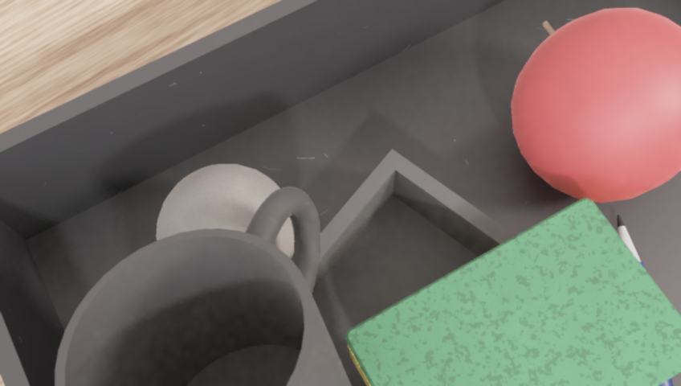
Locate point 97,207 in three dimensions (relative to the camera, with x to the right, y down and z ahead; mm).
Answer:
(-111, 7, 356)

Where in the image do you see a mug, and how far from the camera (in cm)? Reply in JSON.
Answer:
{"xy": [209, 310], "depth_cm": 27.1}

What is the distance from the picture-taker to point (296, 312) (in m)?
0.258

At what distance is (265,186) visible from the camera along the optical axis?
307 millimetres

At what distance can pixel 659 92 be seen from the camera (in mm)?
283

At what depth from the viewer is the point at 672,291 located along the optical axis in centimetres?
33.5

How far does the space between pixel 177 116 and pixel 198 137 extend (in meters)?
0.026

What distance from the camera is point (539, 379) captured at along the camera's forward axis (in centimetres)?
26.3

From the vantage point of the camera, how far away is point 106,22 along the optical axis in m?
0.397

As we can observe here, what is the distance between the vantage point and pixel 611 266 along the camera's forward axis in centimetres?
27.7

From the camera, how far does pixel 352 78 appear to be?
0.378 metres

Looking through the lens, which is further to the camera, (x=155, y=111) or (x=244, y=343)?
(x=155, y=111)

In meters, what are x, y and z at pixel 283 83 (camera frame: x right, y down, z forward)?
(-0.026, -0.049, 0.350)

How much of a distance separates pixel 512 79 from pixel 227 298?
18.6 centimetres

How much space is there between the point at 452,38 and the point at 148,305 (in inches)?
8.24

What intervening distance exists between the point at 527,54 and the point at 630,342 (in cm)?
16.5

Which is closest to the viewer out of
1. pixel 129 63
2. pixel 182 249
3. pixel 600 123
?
pixel 182 249
